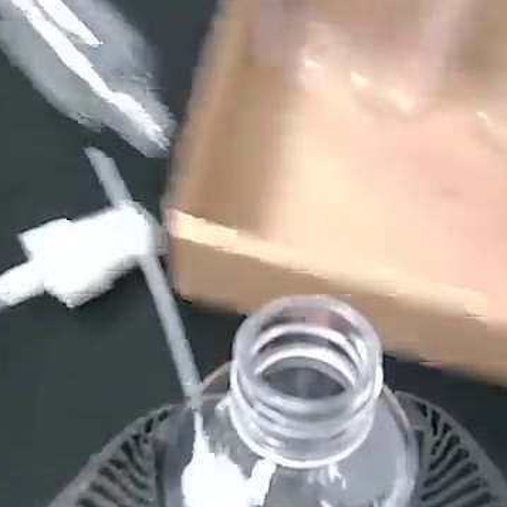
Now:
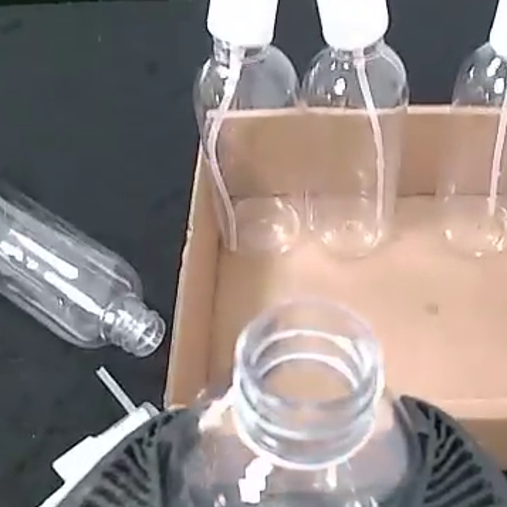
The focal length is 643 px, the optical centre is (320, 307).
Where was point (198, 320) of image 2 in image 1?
[212, 130]
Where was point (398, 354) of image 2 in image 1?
[403, 227]
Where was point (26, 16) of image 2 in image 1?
out of view
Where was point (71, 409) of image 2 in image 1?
[51, 187]
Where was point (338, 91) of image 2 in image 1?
out of view
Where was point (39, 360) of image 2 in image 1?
[23, 124]
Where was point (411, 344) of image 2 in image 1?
[419, 221]
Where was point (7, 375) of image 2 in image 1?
out of view
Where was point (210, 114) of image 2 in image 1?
out of view
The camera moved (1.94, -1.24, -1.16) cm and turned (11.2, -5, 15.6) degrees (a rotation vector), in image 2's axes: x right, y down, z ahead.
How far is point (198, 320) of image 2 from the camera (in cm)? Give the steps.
Same point in image 1: (212, 130)
Lens distortion: small
Corrected for the turn = (212, 130) rotated by (-11.2, 5, -15.6) degrees = (246, 286)
Disparity in x = 246 − 198 = 48 px
Pixels from centre = 246 − 320 = -74 px
Depth = (focal length × move right − pixels from centre × move ahead) ÷ disparity = (643 × 1.94 − (-74) × (-1.16)) ÷ 48 = (1247.42 − 85.84) ÷ 48 = 1161.58 ÷ 48 = 24.2 cm
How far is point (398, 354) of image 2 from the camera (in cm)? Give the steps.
Same point in image 1: (403, 227)
Lens distortion: small
Corrected for the turn = (403, 227) rotated by (-11.2, 5, -15.6) degrees = (452, 324)
Disparity in x = 452 − 398 = 54 px
Pixels from centre = 452 − 320 = 132 px
Depth = (focal length × move right − pixels from centre × move ahead) ÷ disparity = (643 × 1.94 − 132 × (-1.16)) ÷ 54 = (1247.42 − (-153.12)) ÷ 54 = 1400.54 ÷ 54 = 25.9 cm
